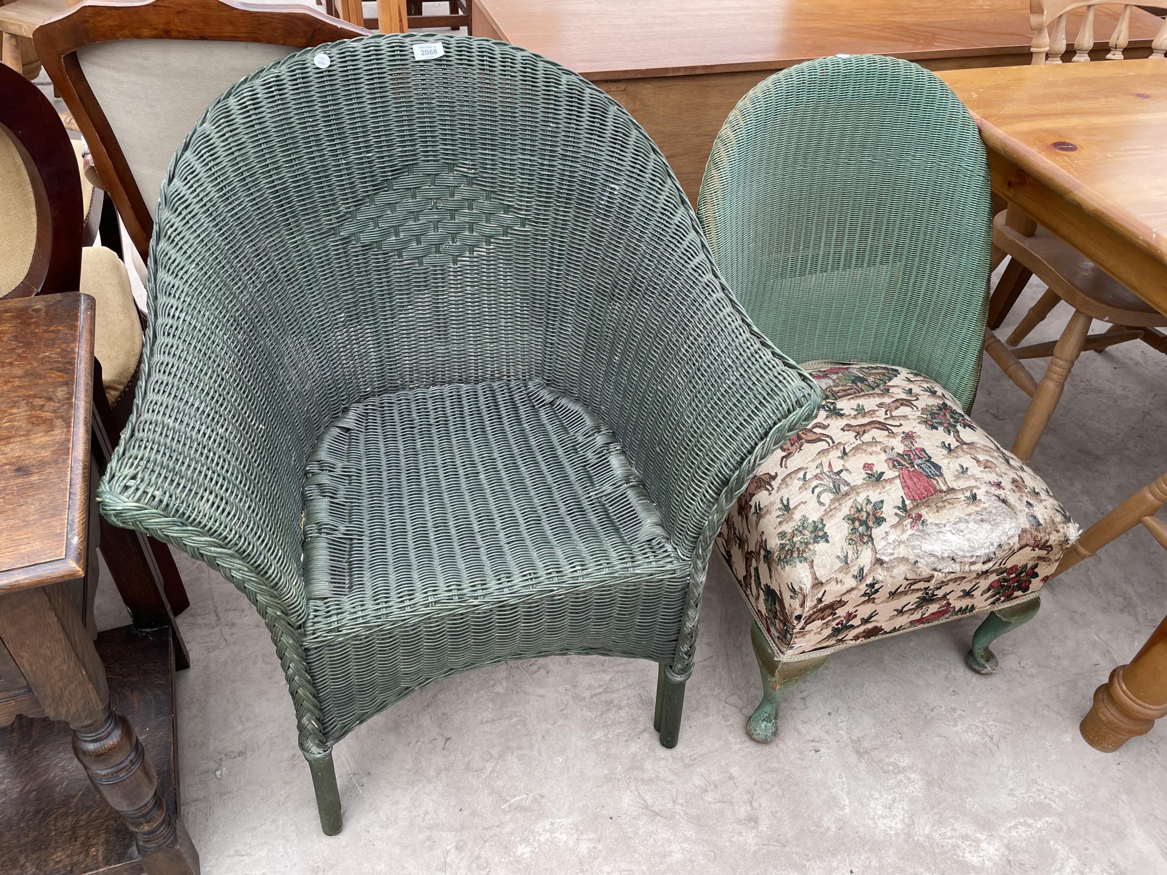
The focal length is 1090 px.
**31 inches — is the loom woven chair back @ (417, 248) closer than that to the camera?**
No

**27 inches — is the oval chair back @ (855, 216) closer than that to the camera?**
No

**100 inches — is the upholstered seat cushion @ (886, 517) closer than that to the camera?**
Yes

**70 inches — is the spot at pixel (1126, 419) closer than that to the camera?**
No

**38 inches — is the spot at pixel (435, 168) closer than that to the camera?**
No

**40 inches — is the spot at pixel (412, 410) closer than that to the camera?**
No

